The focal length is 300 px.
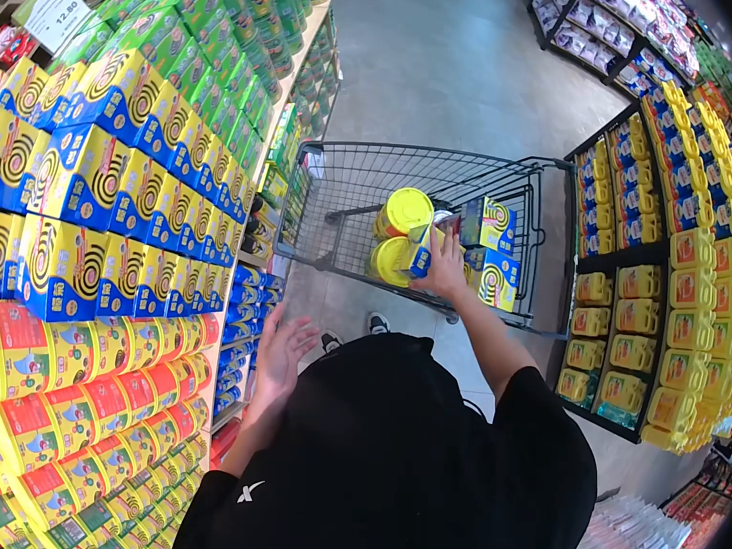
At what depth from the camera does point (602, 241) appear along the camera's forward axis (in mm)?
1160

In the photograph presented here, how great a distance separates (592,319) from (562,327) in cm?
86.3

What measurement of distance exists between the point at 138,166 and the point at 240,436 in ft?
1.507

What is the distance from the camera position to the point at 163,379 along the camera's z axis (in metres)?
0.539

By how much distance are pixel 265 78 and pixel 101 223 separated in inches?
26.54

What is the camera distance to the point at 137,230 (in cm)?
37.7

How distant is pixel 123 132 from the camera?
0.919 feet

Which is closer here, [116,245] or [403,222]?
[116,245]

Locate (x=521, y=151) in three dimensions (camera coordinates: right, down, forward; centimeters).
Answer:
(97.8, -75.6, 153.5)

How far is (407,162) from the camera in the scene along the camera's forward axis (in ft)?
6.011

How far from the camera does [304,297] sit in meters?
1.496

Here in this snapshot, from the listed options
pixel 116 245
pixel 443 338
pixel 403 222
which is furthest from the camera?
pixel 443 338

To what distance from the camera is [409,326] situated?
1443mm

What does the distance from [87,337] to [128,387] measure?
181mm

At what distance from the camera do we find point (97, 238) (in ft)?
0.929

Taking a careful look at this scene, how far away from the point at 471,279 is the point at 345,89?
4.811 feet

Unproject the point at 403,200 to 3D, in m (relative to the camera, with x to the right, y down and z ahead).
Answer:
(0.109, -0.207, 0.813)

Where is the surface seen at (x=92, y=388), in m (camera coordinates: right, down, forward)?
(-0.471, 0.203, 0.314)

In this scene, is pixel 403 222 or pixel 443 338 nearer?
pixel 403 222

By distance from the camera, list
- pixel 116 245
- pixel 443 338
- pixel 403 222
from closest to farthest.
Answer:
1. pixel 116 245
2. pixel 403 222
3. pixel 443 338

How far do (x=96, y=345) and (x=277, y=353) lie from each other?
31.1 cm

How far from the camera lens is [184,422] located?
60.7 centimetres
